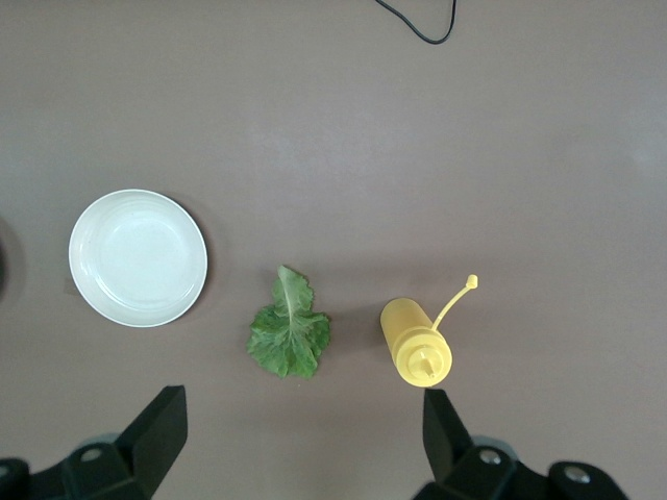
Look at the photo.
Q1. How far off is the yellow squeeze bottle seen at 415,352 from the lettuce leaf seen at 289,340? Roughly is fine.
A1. 22 centimetres

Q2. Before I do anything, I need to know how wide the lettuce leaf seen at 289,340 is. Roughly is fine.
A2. 11 centimetres

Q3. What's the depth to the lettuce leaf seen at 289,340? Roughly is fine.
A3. 59 centimetres

